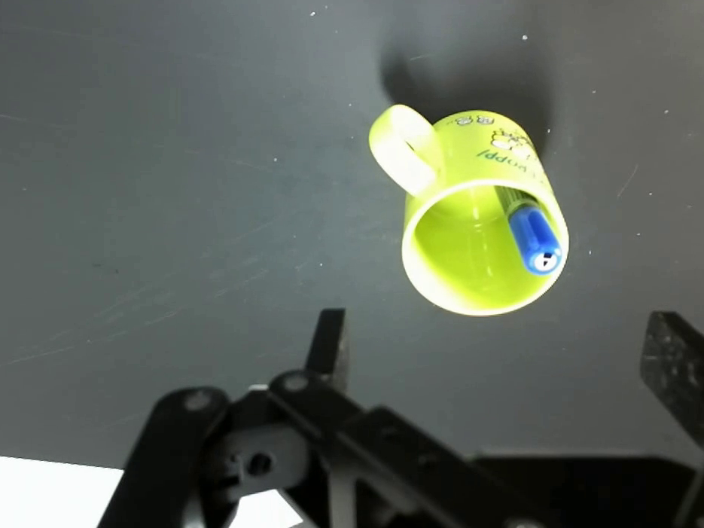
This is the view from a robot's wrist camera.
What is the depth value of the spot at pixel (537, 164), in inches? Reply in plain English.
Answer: The camera's distance to the spot at pixel (537, 164) comes out to 11.9 inches.
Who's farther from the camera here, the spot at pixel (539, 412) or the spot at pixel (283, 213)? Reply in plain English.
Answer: Out of the spot at pixel (539, 412) and the spot at pixel (283, 213), the one further from the camera is the spot at pixel (539, 412).
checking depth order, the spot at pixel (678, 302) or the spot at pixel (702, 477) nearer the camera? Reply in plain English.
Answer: Between the spot at pixel (702, 477) and the spot at pixel (678, 302), the nearer to the camera turns out to be the spot at pixel (702, 477).
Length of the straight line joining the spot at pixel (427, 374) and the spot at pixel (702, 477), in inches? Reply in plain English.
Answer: The spot at pixel (702, 477) lies at a distance from the spot at pixel (427, 374) of about 16.2 inches.
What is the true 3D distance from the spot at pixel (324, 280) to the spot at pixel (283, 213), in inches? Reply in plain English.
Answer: In the real scene, the spot at pixel (324, 280) and the spot at pixel (283, 213) are separated by 2.5 inches, point to point.
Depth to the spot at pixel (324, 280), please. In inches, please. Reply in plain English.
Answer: From the viewpoint of this photo, the spot at pixel (324, 280) is 16.9 inches away.
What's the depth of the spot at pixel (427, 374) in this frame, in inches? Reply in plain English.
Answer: The spot at pixel (427, 374) is at a depth of 19.0 inches.
